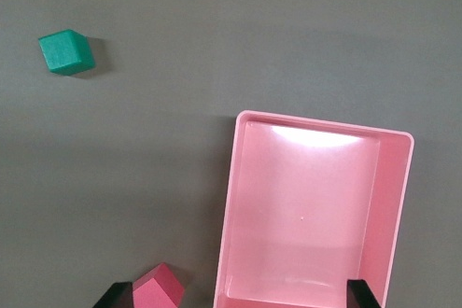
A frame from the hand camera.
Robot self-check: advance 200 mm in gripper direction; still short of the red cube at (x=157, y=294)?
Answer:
Yep
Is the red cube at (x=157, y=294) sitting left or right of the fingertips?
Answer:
left
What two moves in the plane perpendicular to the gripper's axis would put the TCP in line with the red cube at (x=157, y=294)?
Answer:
Left: 144 mm and down: 187 mm
